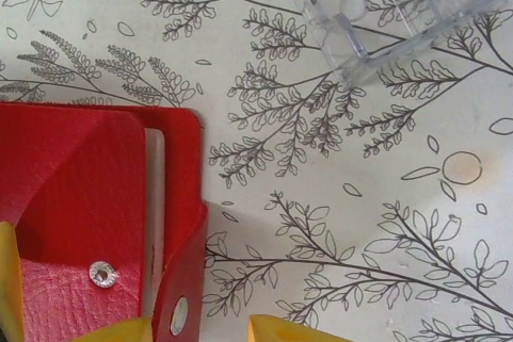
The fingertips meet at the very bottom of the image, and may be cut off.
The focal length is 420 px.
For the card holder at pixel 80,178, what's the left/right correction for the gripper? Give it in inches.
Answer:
1.5 in to the left
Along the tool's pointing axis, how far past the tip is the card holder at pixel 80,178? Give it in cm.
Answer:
5.4 cm
